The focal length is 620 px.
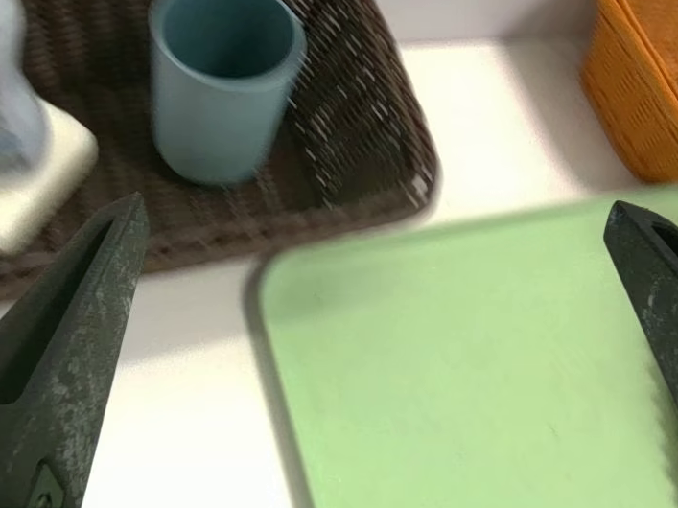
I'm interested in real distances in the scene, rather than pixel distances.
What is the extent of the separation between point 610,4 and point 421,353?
28.9 cm

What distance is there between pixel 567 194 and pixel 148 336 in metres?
0.316

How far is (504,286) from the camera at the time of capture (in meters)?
0.414

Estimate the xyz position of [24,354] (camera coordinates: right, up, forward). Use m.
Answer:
(-0.042, -0.013, 0.082)

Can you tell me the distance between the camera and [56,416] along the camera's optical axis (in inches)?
3.06

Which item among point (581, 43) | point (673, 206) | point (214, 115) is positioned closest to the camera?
point (214, 115)

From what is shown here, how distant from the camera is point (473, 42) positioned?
0.517 metres

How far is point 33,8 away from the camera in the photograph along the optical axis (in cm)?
33.9

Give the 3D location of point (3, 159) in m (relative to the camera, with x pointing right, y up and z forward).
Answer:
(-0.163, 0.046, 0.295)

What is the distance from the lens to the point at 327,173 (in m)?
0.384

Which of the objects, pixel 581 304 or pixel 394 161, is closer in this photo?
pixel 394 161

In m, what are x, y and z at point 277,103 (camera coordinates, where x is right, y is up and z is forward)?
(-0.032, 0.079, 0.319)

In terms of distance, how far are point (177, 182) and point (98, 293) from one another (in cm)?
29.6

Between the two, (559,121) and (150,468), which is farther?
(559,121)

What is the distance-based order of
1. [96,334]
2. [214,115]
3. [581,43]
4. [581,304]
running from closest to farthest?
1. [96,334]
2. [214,115]
3. [581,304]
4. [581,43]

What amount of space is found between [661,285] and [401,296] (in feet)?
0.946

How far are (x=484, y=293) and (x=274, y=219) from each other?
0.179 metres

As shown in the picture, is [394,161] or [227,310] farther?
[227,310]

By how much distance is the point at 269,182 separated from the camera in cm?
39.5

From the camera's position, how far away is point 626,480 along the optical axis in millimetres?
376

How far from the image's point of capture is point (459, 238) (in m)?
0.421

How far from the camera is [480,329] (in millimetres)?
395

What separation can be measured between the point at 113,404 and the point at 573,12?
469mm
